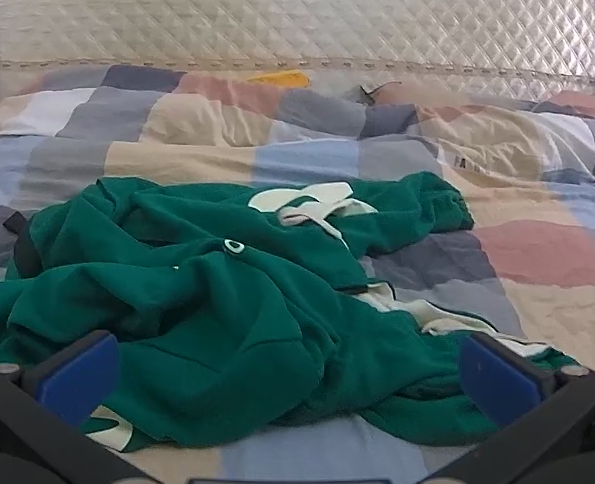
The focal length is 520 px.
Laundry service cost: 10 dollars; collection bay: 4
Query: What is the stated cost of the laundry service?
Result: 10 dollars
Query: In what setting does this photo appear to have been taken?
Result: On a bed
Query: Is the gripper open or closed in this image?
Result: Open
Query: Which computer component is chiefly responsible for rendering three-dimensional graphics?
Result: The graphics processing unit (GPU)
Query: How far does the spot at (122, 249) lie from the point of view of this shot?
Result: 0.536m
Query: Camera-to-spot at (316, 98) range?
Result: 0.952m
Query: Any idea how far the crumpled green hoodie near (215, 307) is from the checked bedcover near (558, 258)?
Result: 0.522m
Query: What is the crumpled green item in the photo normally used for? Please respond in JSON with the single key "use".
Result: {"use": "being worn as clothing"}
